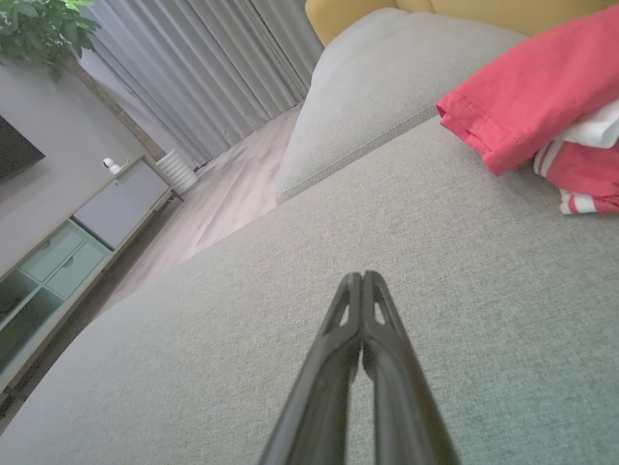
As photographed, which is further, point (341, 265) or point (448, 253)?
point (341, 265)

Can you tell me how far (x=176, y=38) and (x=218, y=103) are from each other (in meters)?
0.670

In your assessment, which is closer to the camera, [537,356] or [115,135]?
[537,356]

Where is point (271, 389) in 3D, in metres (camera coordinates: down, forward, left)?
(0.100, 0.211, 0.024)

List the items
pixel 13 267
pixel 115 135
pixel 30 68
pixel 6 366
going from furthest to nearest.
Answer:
pixel 115 135 > pixel 30 68 > pixel 13 267 > pixel 6 366

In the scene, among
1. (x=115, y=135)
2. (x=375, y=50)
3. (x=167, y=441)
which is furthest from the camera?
(x=115, y=135)

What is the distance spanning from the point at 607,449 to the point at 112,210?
290.4cm

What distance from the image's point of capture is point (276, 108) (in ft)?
12.468

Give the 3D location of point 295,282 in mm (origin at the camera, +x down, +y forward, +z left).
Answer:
(41, 277, 11)

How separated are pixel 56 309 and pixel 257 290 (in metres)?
2.237

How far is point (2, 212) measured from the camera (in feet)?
7.357

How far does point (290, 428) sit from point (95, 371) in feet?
1.486

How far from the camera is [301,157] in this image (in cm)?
67.6

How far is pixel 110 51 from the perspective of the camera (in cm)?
367.2

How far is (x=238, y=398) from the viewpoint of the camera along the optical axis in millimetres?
225

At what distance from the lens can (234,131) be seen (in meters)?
4.010

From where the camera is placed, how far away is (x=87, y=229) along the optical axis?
2355 mm

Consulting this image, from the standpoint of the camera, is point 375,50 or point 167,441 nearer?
point 167,441

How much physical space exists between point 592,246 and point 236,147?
3.965 m

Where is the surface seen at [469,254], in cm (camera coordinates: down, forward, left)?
(1.3, 18.9, -9.6)

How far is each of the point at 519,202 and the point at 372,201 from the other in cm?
13.1

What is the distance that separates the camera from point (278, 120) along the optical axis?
11.813ft

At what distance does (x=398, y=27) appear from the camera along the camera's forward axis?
1132mm
